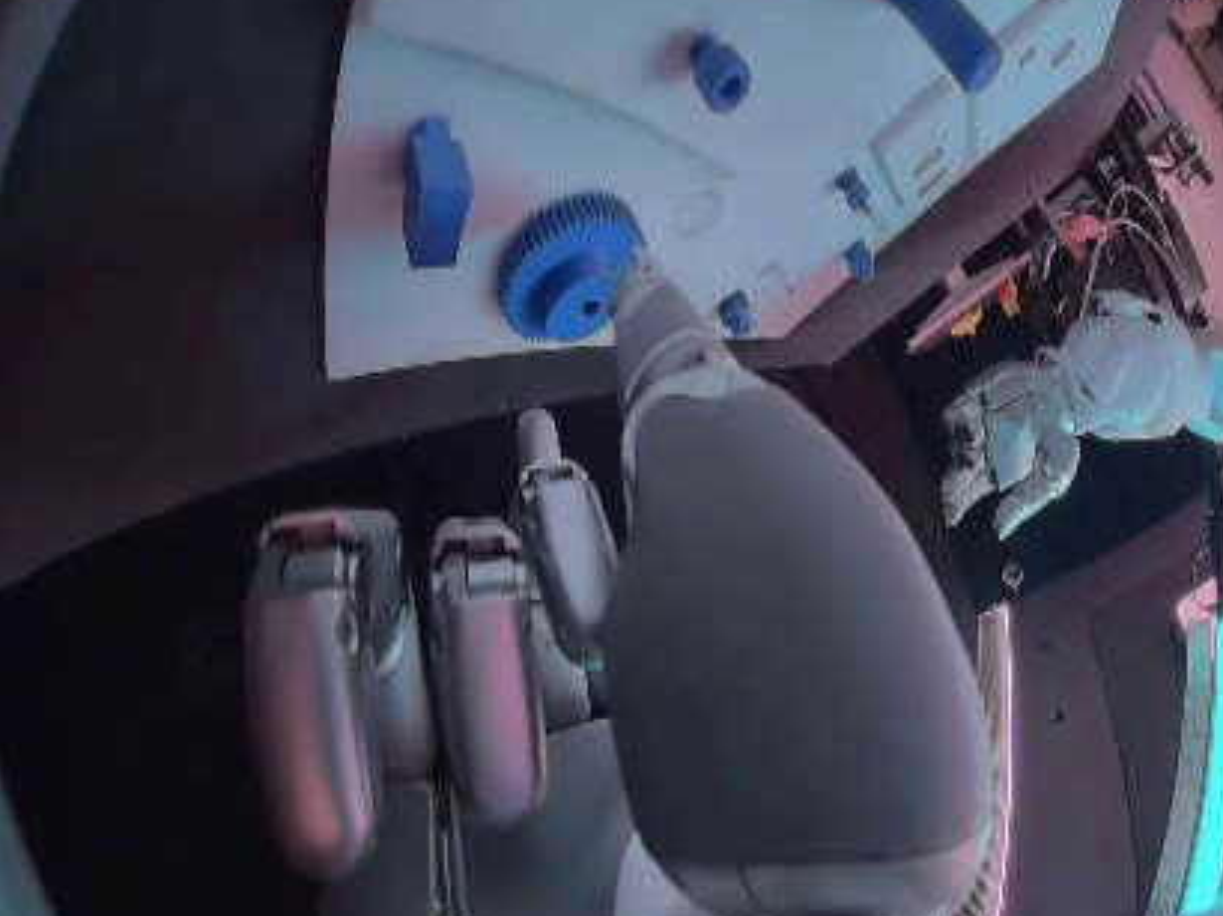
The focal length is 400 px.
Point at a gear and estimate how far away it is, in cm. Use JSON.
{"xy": [568, 267], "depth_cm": 13.4}
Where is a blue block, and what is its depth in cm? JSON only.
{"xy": [434, 192], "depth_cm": 7.1}
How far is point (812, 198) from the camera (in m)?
0.197
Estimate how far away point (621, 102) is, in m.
0.092
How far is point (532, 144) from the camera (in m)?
0.099
